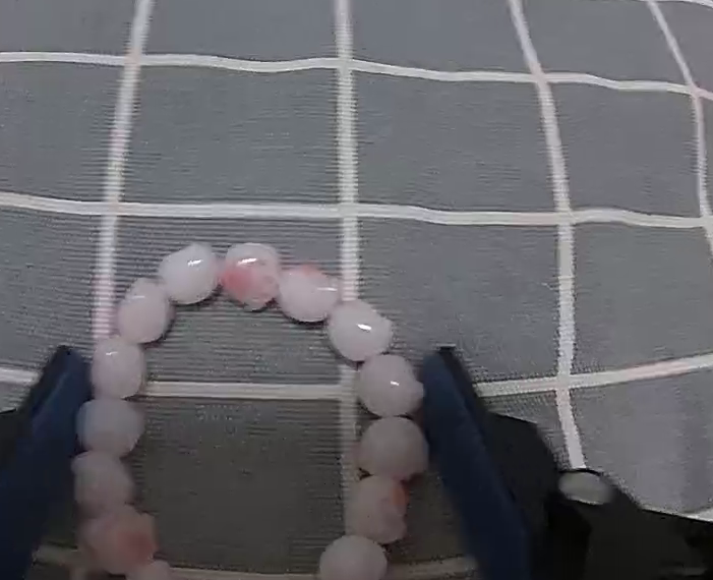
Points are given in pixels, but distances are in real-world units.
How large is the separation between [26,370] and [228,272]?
44mm

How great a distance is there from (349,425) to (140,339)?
1.63 inches

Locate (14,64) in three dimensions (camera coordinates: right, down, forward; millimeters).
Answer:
(-80, -52, 124)

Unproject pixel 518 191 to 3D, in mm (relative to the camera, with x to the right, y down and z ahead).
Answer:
(36, -21, 136)

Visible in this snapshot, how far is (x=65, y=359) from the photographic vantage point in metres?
0.10

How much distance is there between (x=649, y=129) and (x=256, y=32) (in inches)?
4.06

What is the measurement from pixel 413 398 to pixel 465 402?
1.4cm

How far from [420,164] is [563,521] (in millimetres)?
82

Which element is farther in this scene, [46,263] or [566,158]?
[566,158]

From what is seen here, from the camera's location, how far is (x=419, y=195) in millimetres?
132

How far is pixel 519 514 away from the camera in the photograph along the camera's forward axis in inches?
3.12

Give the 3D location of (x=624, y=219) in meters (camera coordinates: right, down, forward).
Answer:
(0.064, -0.015, 0.139)

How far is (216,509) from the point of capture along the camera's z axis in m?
0.10

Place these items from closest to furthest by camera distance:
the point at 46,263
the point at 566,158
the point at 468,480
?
the point at 468,480 < the point at 46,263 < the point at 566,158

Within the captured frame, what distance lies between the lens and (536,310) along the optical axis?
128 mm

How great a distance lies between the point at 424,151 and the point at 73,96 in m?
0.08

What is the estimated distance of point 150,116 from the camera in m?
0.13

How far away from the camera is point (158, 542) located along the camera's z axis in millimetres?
100

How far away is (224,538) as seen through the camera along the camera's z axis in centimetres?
10.3

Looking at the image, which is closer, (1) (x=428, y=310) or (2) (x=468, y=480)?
(2) (x=468, y=480)

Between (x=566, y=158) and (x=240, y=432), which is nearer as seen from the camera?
(x=240, y=432)

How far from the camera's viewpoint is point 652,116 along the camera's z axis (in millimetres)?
149

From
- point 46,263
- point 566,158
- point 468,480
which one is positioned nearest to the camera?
point 468,480
